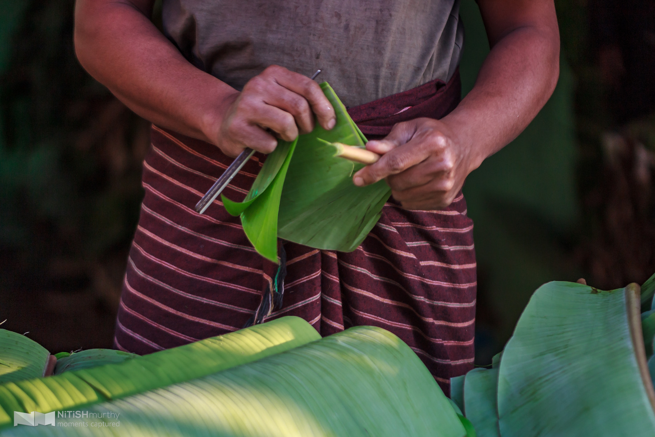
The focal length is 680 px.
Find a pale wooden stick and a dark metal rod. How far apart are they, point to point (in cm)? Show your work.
Pale wooden stick: pixel (356, 154), depth ≈ 64.6 cm
Dark metal rod: pixel (228, 175), depth ≈ 69.9 cm
Offset in the image plane ≈ 12.9 cm
Depth offset = 69.9 - 64.6 = 5.3 cm
Straight-line distance = √(offset in the image plane² + depth offset²) = √(12.9² + 5.3²) = 13.9 cm
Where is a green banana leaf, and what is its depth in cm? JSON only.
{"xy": [311, 192], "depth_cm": 72.3}
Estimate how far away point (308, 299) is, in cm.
89.1
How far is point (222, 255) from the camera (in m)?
0.92
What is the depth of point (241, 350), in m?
0.57
